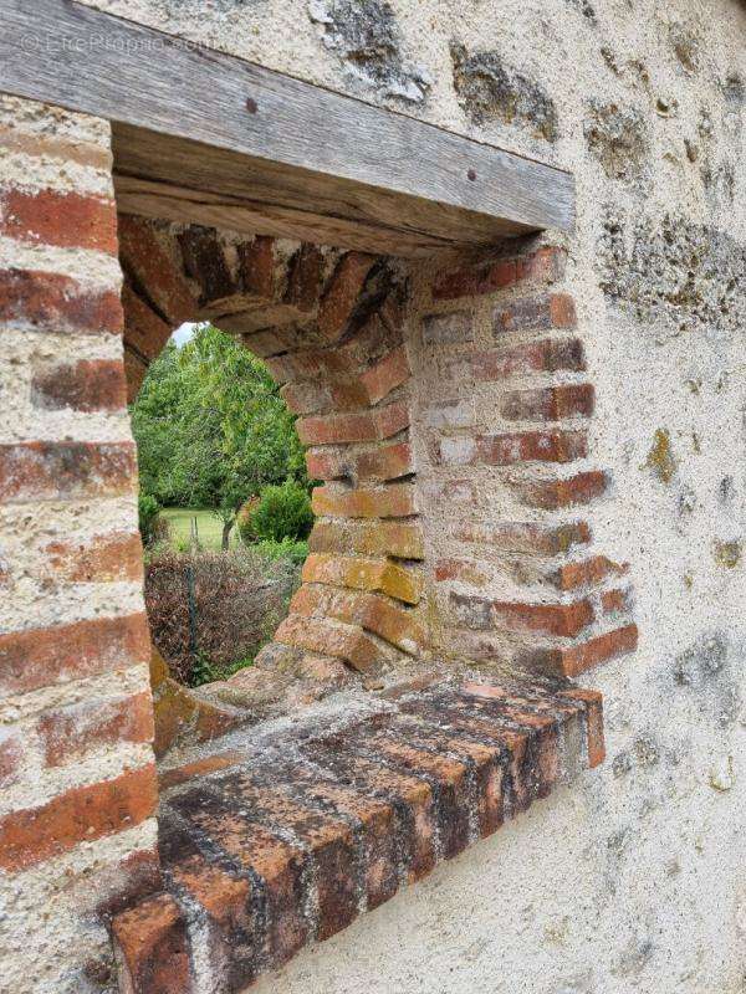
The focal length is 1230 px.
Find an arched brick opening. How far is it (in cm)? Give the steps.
Location: (336, 428)
Opposite edges: (243, 237), (388, 666)
Span in the image = √((388 − 243)² + (666 − 237)²) = 453 px
True span ≈ 64.4 cm
Distance = focal length × true span ÷ span in the image = 1230 × 64.4 ÷ 453 = 174.9 cm
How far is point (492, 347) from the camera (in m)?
1.696
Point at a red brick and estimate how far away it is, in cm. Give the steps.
Location: (260, 862)
Opposite edges: (203, 790), (307, 937)
Span in the image = √((307 − 203)² + (937 − 790)²) = 180 px
True span ≈ 20.6 cm
Distance = focal length × true span ÷ span in the image = 1230 × 20.6 ÷ 180 = 140.8 cm
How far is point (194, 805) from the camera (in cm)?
147.8
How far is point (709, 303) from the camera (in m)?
1.875
